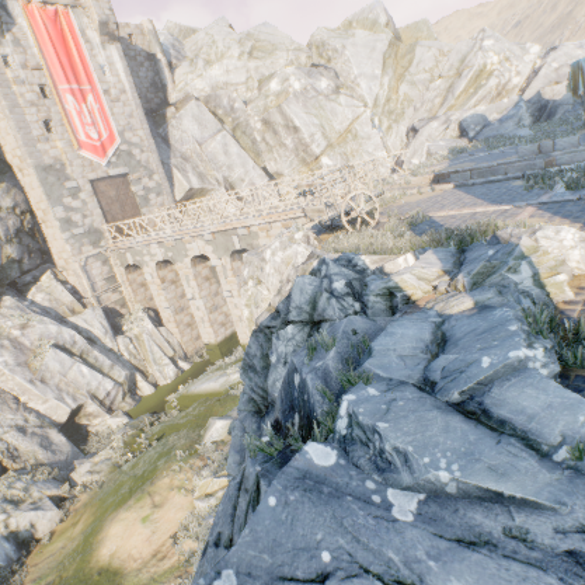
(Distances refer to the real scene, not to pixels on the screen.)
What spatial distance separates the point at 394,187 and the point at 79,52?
2142 cm

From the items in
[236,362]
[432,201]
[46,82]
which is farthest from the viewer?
[46,82]

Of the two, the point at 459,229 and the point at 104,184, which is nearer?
the point at 459,229

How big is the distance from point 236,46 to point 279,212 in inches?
981

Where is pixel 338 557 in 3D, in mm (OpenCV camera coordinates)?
(281, 1603, 2627)

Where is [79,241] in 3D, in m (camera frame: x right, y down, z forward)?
(-12.75, -2.97, 27.37)

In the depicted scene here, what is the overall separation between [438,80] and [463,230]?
108ft

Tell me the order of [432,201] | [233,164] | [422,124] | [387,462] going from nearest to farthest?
[387,462] < [432,201] < [422,124] < [233,164]

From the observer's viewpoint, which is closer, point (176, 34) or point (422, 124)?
point (422, 124)

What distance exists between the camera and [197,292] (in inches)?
1034

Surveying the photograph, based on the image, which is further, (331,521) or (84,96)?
(84,96)

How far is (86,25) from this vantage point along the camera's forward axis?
28738mm

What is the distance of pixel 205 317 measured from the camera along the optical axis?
26.7 metres

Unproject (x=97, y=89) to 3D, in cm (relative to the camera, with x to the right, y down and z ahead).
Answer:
(-1214, -1263, 2896)

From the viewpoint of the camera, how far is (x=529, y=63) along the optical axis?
3234cm

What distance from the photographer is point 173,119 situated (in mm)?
35952

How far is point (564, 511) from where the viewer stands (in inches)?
103

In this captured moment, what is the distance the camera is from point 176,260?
2613 cm

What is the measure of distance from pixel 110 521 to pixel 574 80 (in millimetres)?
25560

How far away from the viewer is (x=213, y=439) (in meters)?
17.5

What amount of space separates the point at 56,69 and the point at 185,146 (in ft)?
34.8

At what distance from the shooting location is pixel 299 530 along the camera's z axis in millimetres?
2937

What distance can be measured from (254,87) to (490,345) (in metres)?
39.4
